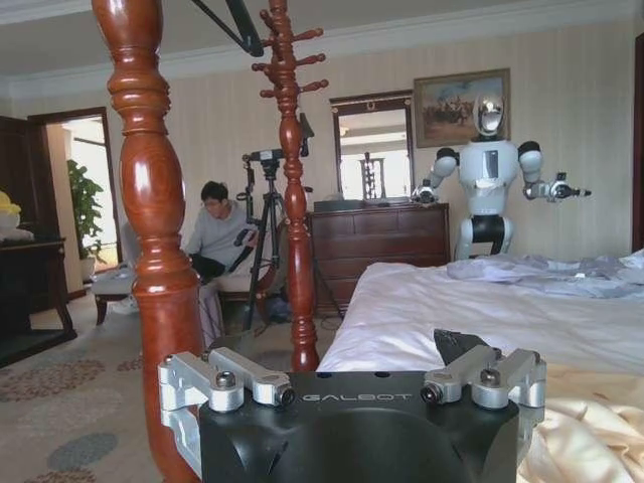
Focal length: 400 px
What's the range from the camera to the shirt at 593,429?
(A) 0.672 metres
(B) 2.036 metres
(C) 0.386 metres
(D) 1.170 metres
C
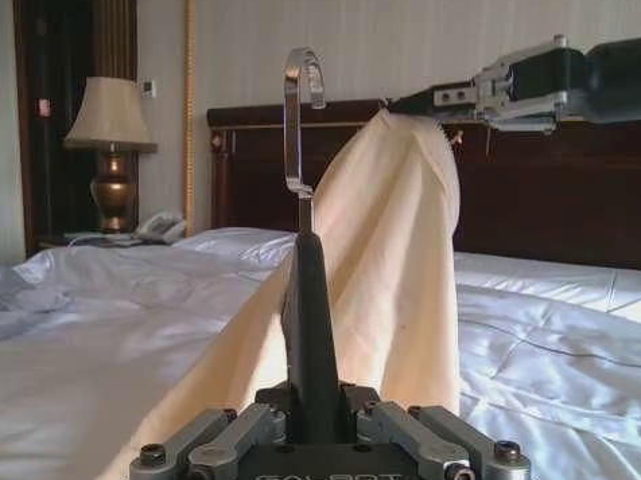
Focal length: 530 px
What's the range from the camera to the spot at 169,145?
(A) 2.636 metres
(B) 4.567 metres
A
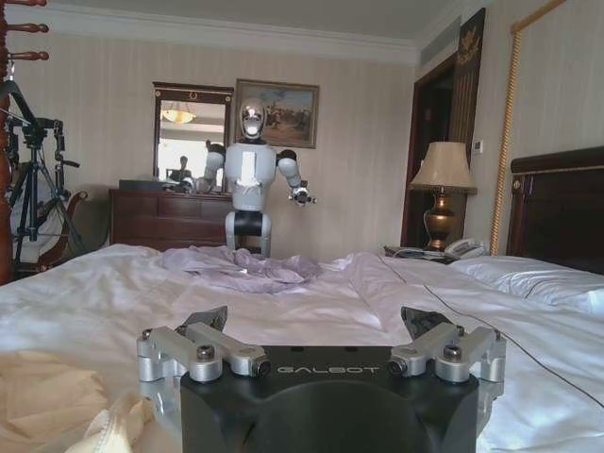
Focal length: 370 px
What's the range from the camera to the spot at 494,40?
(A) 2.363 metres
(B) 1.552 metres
A
